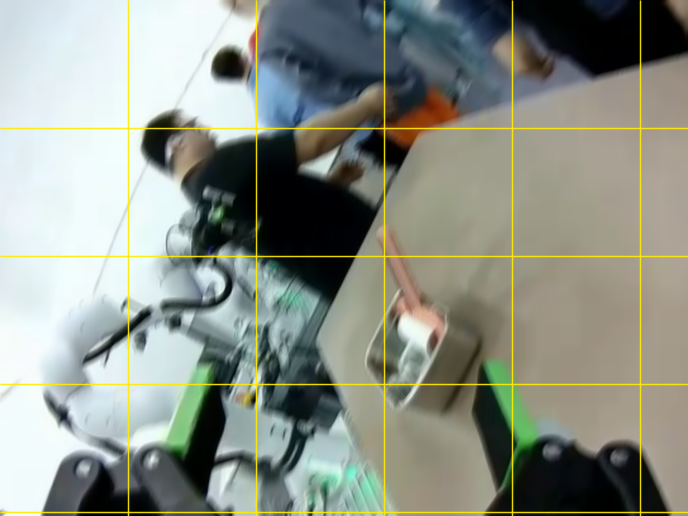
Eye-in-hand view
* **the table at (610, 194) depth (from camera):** 0.4 m
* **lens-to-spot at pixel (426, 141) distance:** 1.0 m
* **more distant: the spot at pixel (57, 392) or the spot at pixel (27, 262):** the spot at pixel (27, 262)
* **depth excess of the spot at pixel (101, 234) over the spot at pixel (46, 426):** 0.8 m
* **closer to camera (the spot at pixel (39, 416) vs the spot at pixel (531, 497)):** the spot at pixel (531, 497)
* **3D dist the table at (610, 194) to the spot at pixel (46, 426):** 4.5 m
